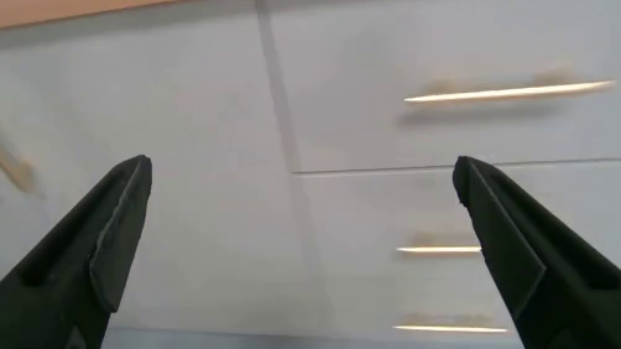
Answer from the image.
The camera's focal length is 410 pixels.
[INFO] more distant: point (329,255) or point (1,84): Point (329,255).
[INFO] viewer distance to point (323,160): 449 mm.
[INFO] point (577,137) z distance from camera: 417 mm.
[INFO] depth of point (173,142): 438 mm.
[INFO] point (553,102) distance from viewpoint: 391 mm.
